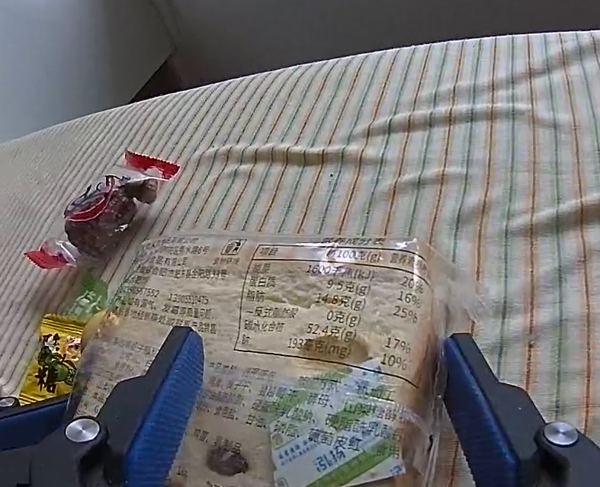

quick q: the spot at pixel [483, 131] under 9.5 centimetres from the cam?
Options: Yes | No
No
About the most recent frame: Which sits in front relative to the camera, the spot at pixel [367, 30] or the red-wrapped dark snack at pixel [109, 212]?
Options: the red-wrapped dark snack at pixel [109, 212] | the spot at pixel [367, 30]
the red-wrapped dark snack at pixel [109, 212]
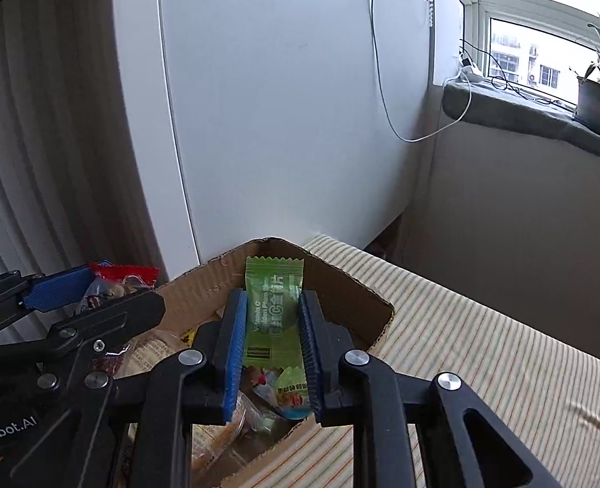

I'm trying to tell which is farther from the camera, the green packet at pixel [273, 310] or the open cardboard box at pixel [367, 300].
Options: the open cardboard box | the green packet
the open cardboard box
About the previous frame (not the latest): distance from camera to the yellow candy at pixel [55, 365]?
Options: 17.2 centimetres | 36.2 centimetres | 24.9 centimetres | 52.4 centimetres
17.2 centimetres
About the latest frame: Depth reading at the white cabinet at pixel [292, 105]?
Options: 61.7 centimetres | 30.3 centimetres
30.3 centimetres
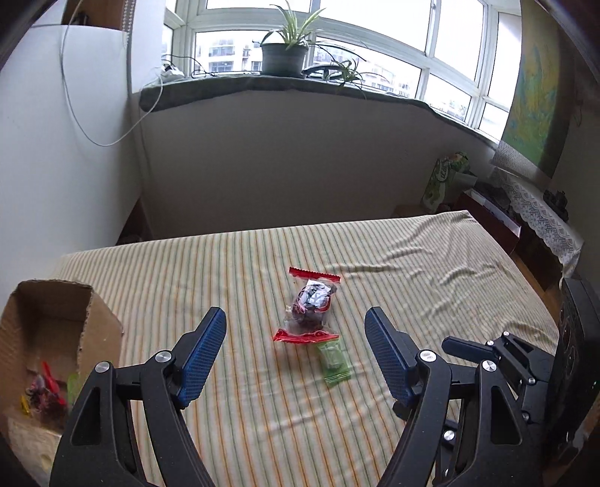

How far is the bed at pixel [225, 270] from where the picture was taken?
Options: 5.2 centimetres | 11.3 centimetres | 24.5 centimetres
24.5 centimetres
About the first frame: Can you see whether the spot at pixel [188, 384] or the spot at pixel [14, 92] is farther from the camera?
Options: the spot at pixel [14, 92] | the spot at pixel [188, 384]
the spot at pixel [14, 92]
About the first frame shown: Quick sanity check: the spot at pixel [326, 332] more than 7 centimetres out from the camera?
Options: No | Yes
Yes
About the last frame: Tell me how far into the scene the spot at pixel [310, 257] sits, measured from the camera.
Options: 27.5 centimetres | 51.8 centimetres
27.5 centimetres
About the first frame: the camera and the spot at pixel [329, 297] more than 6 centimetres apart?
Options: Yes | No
Yes
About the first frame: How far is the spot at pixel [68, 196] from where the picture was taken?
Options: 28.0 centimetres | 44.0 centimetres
28.0 centimetres
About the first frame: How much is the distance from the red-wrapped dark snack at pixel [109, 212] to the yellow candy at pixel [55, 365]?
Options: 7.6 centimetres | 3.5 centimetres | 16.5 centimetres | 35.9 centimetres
7.6 centimetres
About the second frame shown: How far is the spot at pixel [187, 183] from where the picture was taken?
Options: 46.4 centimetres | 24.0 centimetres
24.0 centimetres
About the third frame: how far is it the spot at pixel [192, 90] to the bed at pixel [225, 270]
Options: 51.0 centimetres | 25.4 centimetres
51.0 centimetres
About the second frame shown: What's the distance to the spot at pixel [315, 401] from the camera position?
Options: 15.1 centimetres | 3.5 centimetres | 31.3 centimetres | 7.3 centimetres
7.3 centimetres
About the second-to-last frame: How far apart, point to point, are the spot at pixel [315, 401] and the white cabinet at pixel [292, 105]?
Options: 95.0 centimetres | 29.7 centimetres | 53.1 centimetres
29.7 centimetres
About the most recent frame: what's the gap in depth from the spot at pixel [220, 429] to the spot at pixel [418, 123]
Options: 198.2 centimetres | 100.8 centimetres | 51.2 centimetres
51.2 centimetres
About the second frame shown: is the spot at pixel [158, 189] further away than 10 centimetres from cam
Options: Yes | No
Yes
